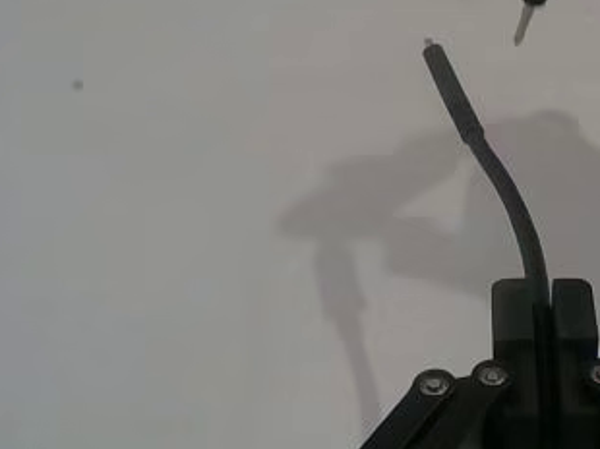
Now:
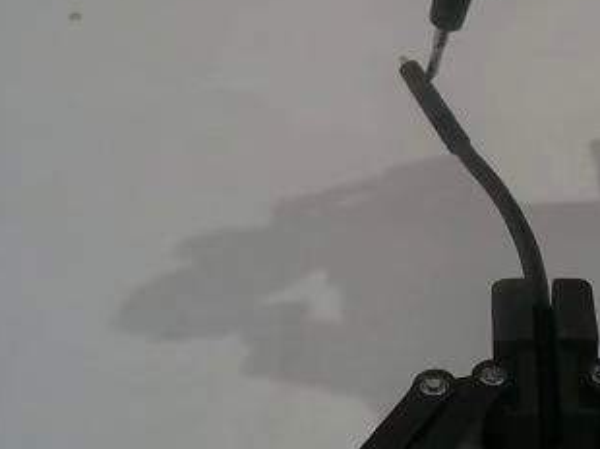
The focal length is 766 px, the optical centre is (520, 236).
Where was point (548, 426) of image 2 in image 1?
on the gripper
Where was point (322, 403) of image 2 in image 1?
out of view
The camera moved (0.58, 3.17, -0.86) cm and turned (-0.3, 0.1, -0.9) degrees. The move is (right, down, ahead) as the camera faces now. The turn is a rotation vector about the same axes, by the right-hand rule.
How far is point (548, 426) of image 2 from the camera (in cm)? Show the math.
Match in image 1: it moves with the camera, so can't triangulate
Depth by eye ≈ 14.4 cm
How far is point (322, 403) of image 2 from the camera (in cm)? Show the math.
Match in image 1: out of view, so can't triangulate
Depth by eye ≈ 27.8 cm
